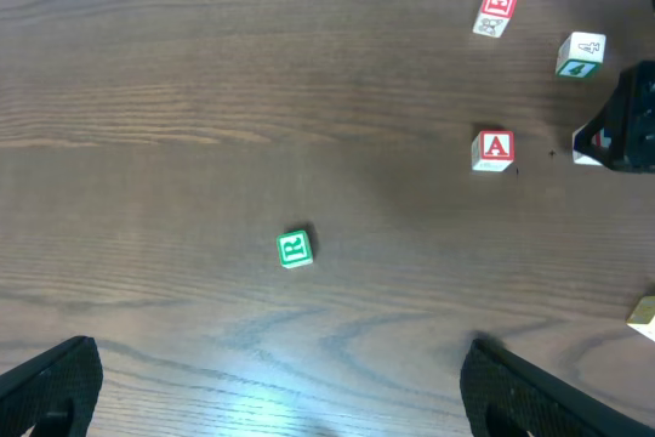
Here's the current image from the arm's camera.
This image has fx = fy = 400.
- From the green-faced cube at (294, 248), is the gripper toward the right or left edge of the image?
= left
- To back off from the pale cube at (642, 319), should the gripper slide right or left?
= left
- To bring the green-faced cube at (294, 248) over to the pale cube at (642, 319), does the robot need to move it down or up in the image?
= down
